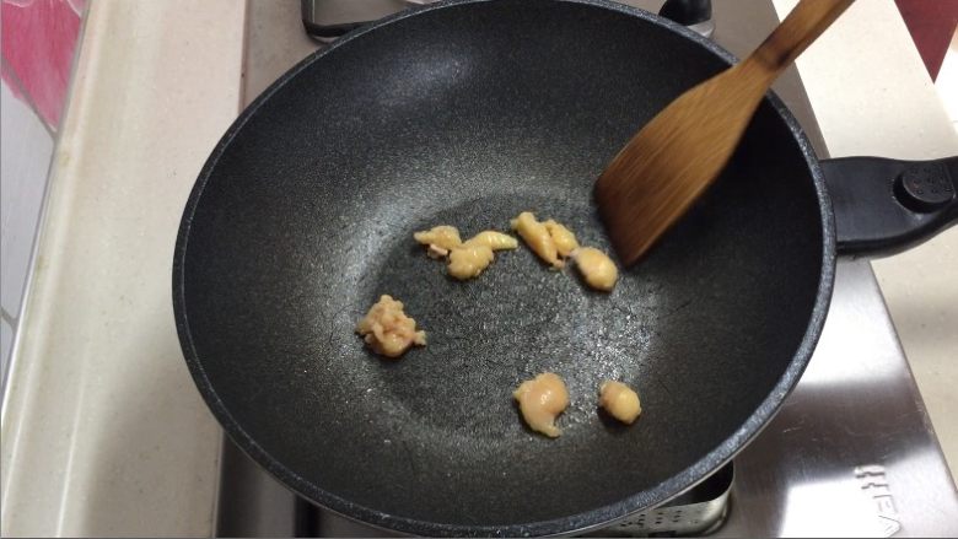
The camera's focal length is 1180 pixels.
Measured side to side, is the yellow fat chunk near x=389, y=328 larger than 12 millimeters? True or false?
True
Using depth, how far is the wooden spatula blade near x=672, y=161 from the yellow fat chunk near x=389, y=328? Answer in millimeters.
About 146 millimeters, straight-line.
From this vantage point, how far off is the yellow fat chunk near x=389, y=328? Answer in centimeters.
Roughly 52.6 centimeters from the viewpoint.
